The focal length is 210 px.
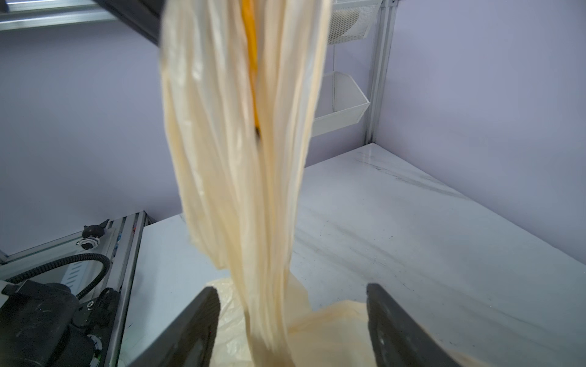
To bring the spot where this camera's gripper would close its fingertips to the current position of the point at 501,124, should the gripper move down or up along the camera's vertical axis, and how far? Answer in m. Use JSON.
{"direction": "up", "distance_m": 0.146}

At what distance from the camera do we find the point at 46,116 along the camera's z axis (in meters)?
0.38

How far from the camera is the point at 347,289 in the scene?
1.117ft

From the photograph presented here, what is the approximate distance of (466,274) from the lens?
338 mm

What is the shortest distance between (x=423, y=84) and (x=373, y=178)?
0.25 m

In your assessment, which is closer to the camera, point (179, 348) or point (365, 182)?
point (179, 348)

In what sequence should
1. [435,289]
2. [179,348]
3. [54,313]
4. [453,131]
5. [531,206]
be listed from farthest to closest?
[453,131] > [531,206] > [435,289] > [54,313] > [179,348]

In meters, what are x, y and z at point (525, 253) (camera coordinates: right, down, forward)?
(0.406, 0.123, 0.353)

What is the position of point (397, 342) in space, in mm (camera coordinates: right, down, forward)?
(36, 52, 69)

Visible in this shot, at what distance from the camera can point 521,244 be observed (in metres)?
0.37

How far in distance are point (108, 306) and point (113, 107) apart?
344 millimetres

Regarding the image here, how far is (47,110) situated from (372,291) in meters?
0.59

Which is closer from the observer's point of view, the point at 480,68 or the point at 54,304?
the point at 54,304

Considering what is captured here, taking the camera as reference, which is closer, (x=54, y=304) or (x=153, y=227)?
(x=54, y=304)

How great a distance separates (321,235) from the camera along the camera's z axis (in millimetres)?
428

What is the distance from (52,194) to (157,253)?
10.38 inches

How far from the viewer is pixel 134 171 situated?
48.8 cm

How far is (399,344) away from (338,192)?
18.22 inches

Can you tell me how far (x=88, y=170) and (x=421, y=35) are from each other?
808mm

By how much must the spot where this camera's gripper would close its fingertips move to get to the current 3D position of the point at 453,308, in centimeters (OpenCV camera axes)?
(24.4, 13.1, 20.9)

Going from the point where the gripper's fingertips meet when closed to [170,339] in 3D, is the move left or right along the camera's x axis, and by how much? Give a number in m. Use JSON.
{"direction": "left", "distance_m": 0.036}

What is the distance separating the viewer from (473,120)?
434 millimetres

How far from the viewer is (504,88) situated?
1.230 ft

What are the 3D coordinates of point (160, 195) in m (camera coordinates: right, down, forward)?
(-0.340, 0.044, 0.542)

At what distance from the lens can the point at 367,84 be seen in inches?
24.53

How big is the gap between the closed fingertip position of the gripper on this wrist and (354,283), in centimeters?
29.9

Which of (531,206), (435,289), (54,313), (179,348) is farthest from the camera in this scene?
(531,206)
